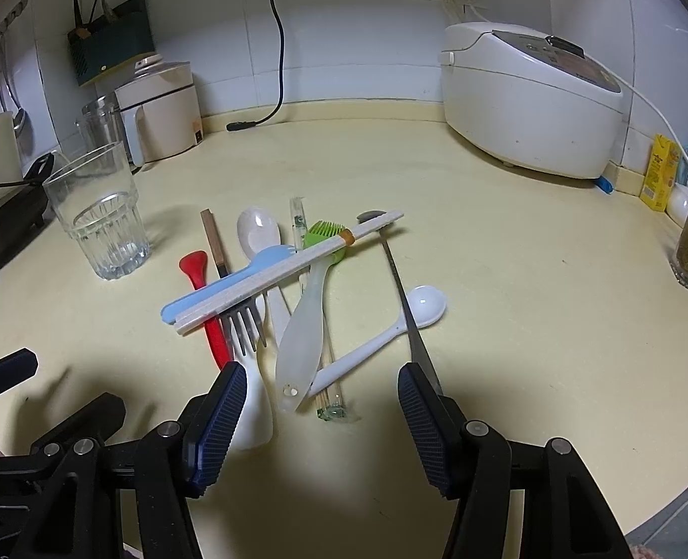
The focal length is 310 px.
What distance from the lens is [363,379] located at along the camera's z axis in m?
0.146

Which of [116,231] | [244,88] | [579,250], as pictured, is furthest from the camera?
[244,88]

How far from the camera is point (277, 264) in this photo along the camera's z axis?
194mm

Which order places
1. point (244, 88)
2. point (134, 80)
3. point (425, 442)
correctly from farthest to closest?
1. point (244, 88)
2. point (134, 80)
3. point (425, 442)

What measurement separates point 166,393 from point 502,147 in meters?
0.424

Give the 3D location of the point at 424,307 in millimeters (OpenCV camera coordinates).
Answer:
(45, 15, 168)

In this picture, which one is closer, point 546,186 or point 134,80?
point 546,186

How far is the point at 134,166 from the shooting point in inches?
18.37

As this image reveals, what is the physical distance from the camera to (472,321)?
17.1 centimetres

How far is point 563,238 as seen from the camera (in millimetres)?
238

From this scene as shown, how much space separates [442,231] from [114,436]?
0.273m

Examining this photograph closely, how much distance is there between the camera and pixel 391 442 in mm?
120

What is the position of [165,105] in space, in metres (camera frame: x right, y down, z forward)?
(-0.322, -0.329, 0.437)

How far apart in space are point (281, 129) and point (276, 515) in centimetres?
61.6

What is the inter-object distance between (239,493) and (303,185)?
11.84 inches

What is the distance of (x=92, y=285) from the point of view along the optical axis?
0.217 metres

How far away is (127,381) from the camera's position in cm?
14.3

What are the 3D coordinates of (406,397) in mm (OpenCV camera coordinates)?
(23, 43, 105)

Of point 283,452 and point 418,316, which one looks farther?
point 418,316

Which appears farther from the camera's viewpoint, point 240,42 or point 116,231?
point 240,42

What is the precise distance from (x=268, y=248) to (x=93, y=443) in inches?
6.67

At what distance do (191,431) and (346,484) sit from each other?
0.231 feet

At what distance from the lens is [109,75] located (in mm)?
461
